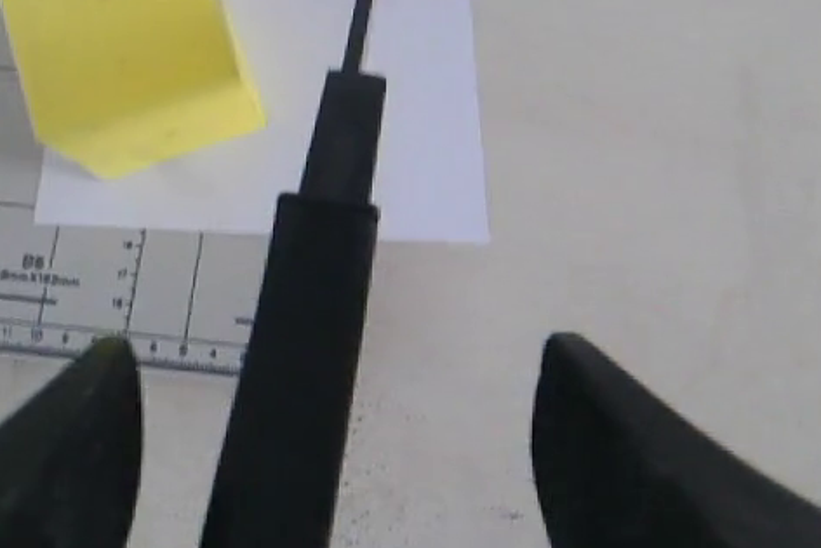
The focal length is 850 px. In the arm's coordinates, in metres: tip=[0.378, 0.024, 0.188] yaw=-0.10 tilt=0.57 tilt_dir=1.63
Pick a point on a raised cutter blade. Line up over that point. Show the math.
Raised cutter blade: pixel (312, 275)
Going straight down, the gripper lands at: (382, 368)
Gap right in the image ≈ -0.006 m
Gap up in the image ≈ 0.018 m
Image right, in the arm's axes = (cos(yaw), sin(yaw)) = (cos(-0.10), sin(-0.10)) = (0.995, -0.100)
Image up, in the arm's axes = (-sin(yaw), cos(yaw)) = (0.100, 0.995)
Move = gap right × image right + gap up × image up = -0.006 × (0.995, -0.100) + 0.018 × (0.100, 0.995) = (-0.004, 0.019) m
New position = tip + move = (0.378, 0.024) + (-0.004, 0.019) = (0.374, 0.043) m
Length of the move = √((-0.004)² + 0.019²) = 0.019 m
Lined up to begin with (within 0.02 m)? 0.019 < 0.02, so yes
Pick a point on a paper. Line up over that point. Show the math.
Paper: pixel (423, 119)
Going straight down, the gripper lands at: (382, 368)
Gap right in the image ≈ 0.016 m
Gap up in the image ≈ 0.095 m
Image right, in the arm's axes = (cos(yaw), sin(yaw)) = (cos(-0.10), sin(-0.10)) = (0.995, -0.100)
Image up, in the arm's axes = (-sin(yaw), cos(yaw)) = (0.100, 0.995)
Move = gap right × image right + gap up × image up = 0.016 × (0.995, -0.100) + 0.095 × (0.100, 0.995) = (0.025, 0.093) m
New position = tip + move = (0.378, 0.024) + (0.025, 0.093) = (0.403, 0.117) m
Length of the move = √(0.025² + 0.093²) = 0.096 m
Lined up to begin with (within 0.02 m)? 0.096 ≥ 0.02, so no
